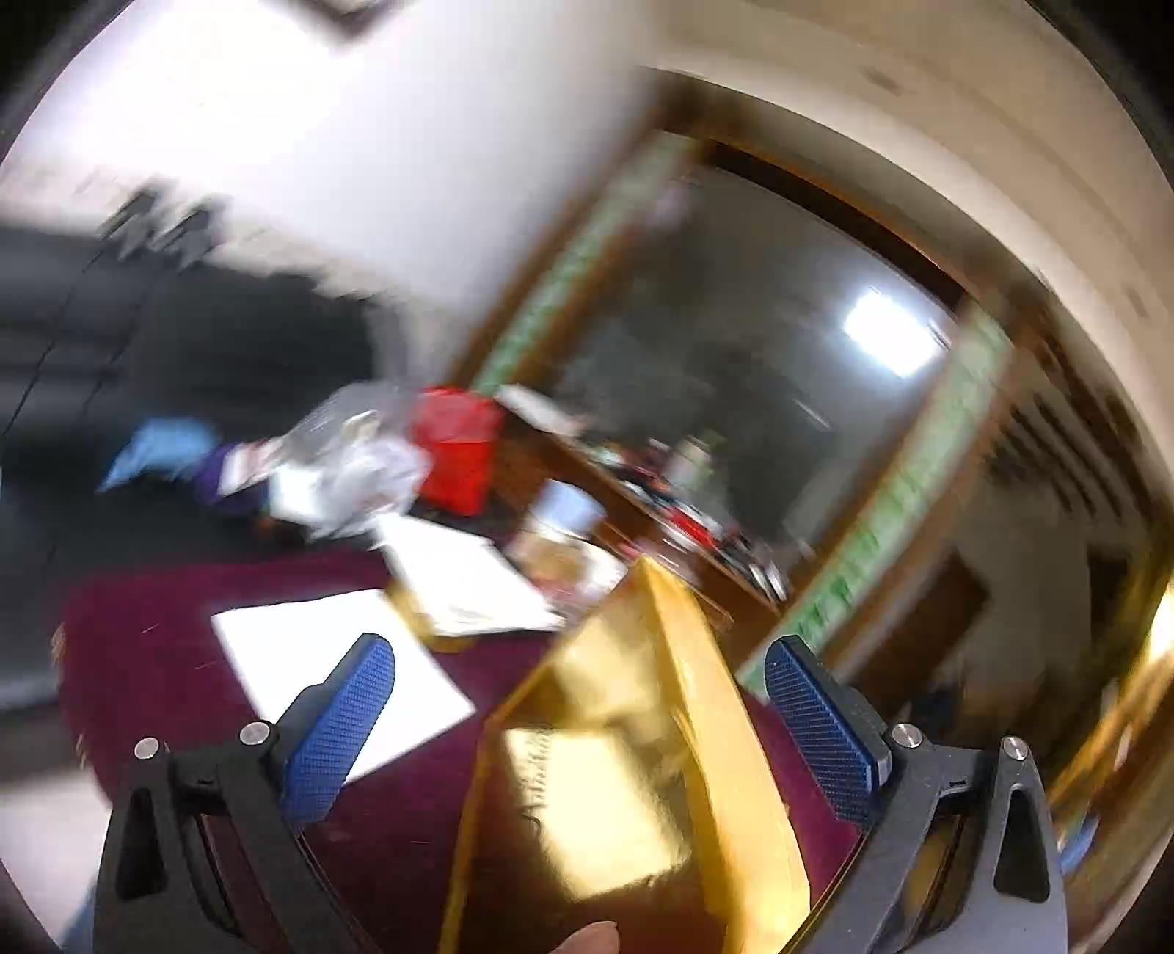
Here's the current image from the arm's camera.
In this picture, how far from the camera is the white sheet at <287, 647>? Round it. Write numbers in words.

Twenty-nine centimetres

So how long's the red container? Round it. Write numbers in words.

Thirty-four centimetres

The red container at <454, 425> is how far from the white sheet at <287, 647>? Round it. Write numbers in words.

Ninety-eight centimetres

